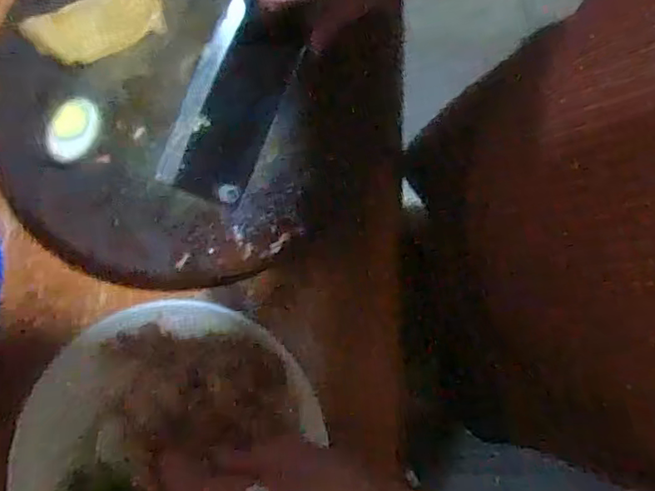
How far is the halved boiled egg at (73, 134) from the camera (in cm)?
47.9
